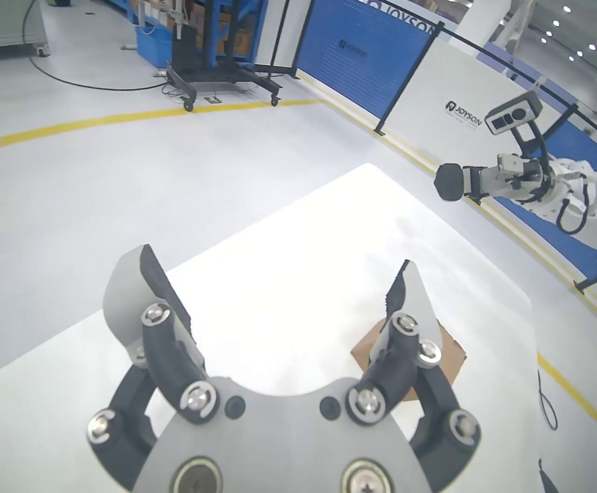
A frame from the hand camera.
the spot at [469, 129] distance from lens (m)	2.2
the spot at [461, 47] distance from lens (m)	2.1
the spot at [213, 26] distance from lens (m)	1.8
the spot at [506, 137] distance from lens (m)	2.1
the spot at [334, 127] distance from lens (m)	2.4
